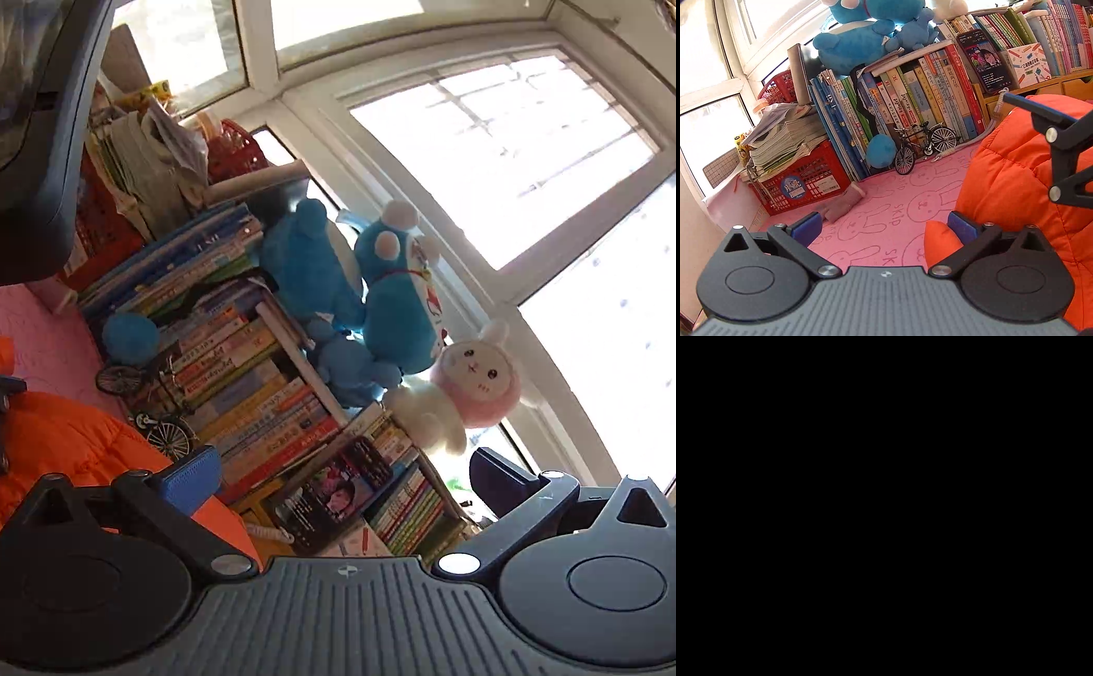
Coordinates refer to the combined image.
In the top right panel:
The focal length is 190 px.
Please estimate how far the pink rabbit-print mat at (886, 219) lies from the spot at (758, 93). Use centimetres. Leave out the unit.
76.4

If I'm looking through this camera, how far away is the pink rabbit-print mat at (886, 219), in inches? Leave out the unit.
12.0

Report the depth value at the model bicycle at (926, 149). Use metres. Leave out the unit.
0.426

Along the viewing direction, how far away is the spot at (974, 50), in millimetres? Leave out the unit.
347

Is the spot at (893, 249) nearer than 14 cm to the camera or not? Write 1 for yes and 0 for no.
0

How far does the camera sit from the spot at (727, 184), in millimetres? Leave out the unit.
441

